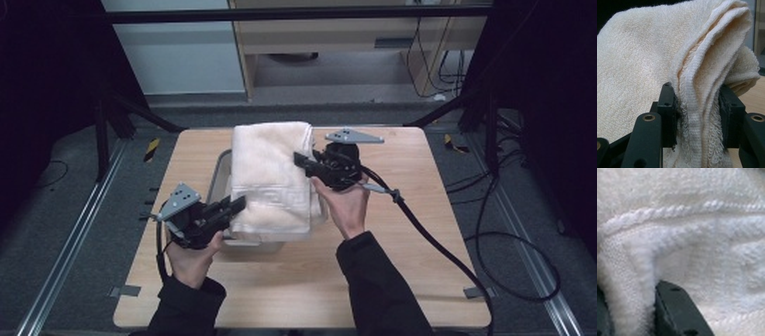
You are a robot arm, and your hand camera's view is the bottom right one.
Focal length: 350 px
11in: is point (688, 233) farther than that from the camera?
No.
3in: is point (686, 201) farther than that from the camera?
Yes.
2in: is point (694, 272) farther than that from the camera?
Yes.
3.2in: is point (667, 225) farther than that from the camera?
Yes.
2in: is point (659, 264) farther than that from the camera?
Yes.
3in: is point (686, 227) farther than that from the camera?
Yes.
